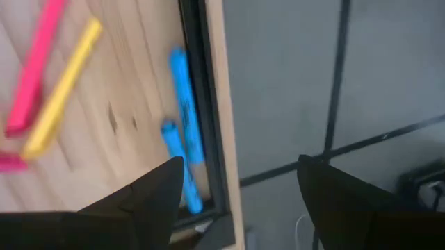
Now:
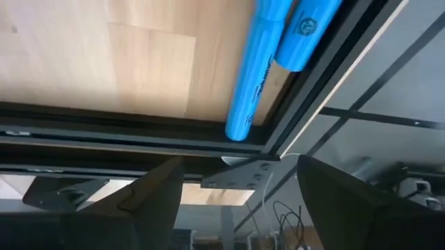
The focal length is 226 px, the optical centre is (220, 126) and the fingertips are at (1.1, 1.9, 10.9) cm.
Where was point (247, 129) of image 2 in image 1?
[200, 202]
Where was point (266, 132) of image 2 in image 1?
[213, 199]
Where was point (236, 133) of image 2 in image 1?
[195, 207]
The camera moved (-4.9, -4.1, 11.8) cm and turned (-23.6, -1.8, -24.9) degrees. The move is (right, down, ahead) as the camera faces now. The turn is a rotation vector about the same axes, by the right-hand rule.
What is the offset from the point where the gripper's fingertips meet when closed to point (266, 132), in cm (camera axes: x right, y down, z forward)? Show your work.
Same point in image 1: (213, 199)
Lens distortion: small
With the camera's turn undone = (213, 199) rotated by (23.6, 1.8, 24.9) degrees = (211, 98)
Parallax in x = 211 - 266 = -55 px
Pixels from centre = 211 - 220 = -9 px
Depth = (focal length * move right - pixels from centre * move ahead) / parallax = (226 * (-4.9) - (-9) * 11.8) / (-55) = (-1107.4 - (-106.2)) / (-55) = -1001.2 / (-55) = 18.2 cm
Right of the camera = (x - centre x) * depth / focal length = (266 - 220) * 18.2 / 226 = 3.7 cm
Down from the camera = (y - centre y) * depth / focal length = (132 - 126) * 18.2 / 226 = 0.5 cm
Offset = (right, down, depth) - fingertips = (3.7, 0.5, 18.2) - (1.1, 1.9, 10.9) = (2.6, -1.4, 7.3) cm
If I closed now, would that point be between the fingertips? no
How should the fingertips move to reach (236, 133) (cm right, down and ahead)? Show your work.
Same point in image 1: (195, 207)
Lens distortion: small
With the camera's turn undone = (195, 207) rotated by (23.6, 1.8, 24.9) degrees = (192, 98)
Parallax in x = 192 - 236 = -44 px
Pixels from centre = 192 - 220 = -28 px
Depth = (focal length * move right - pixels from centre * move ahead) / parallax = (226 * (-4.9) - (-28) * 11.8) / (-44) = (-1107.4 - (-330.4)) / (-44) = -777 / (-44) = 17.7 cm
Right of the camera = (x - centre x) * depth / focal length = (236 - 220) * 17.7 / 226 = 1.3 cm
Down from the camera = (y - centre y) * depth / focal length = (133 - 126) * 17.7 / 226 = 0.5 cm
Offset = (right, down, depth) - fingertips = (1.3, 0.5, 17.7) - (1.1, 1.9, 10.9) = (0.2, -1.4, 6.8) cm
If I closed now, would that point be between the fingertips? no
